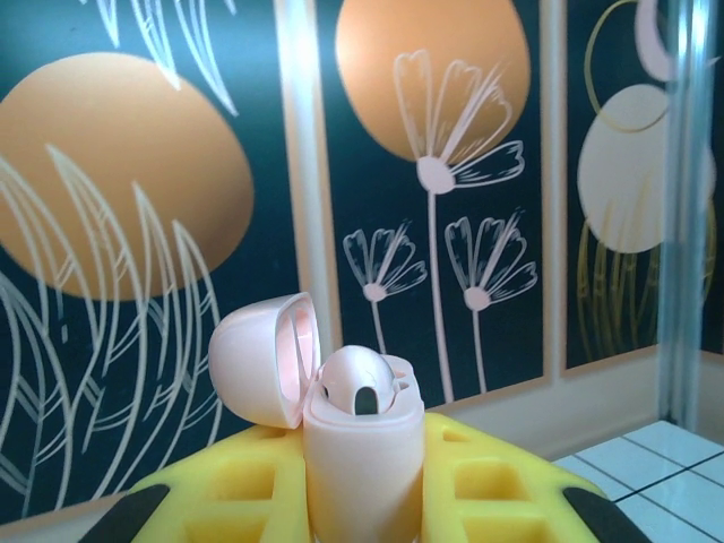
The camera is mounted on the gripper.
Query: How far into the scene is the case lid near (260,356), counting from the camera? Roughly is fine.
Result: 0.07 meters
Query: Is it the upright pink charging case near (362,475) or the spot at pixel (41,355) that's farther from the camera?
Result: the spot at pixel (41,355)
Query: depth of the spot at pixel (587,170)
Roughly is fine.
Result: 0.64 meters
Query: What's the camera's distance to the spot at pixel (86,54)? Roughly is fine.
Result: 0.40 meters
